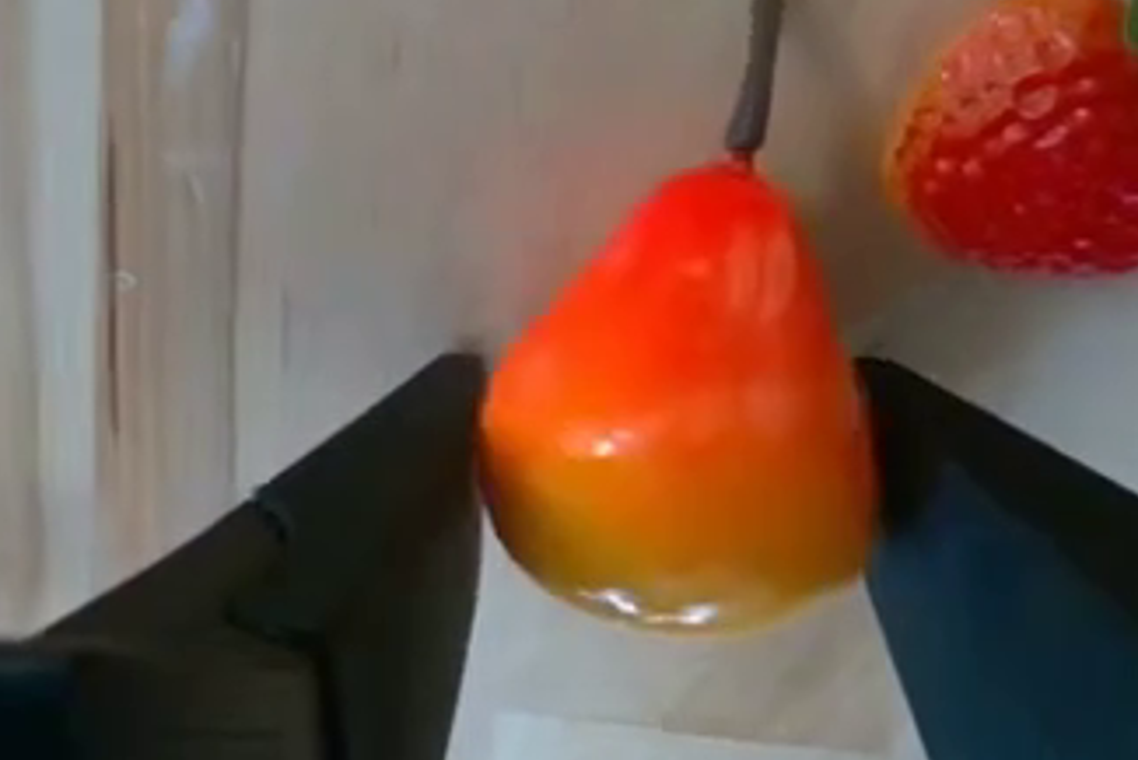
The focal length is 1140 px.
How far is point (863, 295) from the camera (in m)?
0.10
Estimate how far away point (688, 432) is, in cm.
8.2
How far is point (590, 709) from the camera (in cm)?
12.2
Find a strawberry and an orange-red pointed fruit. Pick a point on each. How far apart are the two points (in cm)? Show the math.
Strawberry: at (1066, 145), depth ≈ 8.0 cm
Orange-red pointed fruit: at (677, 474), depth ≈ 8.2 cm
Offset across the image ≈ 3.6 cm
Depth offset = 8.2 - 8.0 = 0.2 cm
Distance = √(offset across the image² + depth offset²) = √(3.6² + 0.2²) = 3.6 cm
